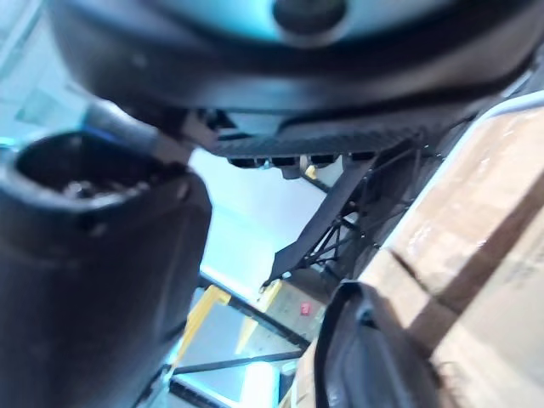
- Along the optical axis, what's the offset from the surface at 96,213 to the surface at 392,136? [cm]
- Looks like 2.3 cm.
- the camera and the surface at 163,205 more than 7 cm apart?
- Nope
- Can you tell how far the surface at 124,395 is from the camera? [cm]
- Roughly 6.1 cm.
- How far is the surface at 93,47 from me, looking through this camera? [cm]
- Somewhere near 4.5 cm.
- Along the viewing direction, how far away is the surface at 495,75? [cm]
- Maybe 4.9 cm.
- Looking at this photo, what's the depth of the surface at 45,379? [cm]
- 4.4 cm or so.
